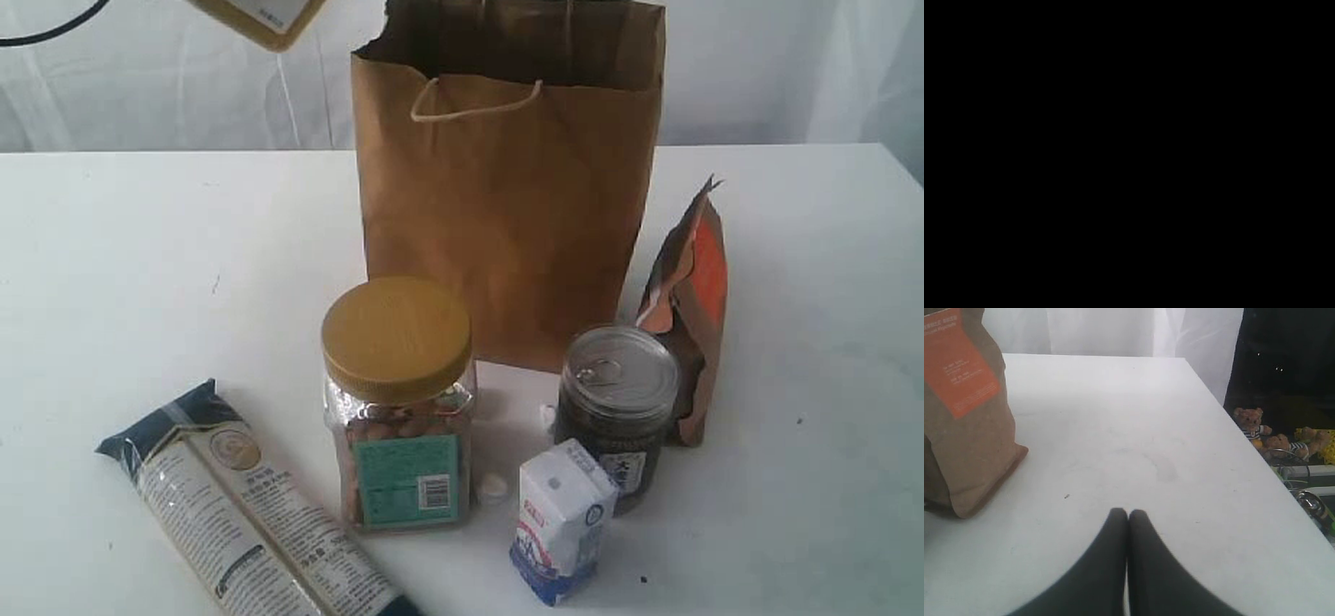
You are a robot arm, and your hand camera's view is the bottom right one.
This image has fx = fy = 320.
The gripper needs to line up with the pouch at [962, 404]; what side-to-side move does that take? left by 0.146 meters
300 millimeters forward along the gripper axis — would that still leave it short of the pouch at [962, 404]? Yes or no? no
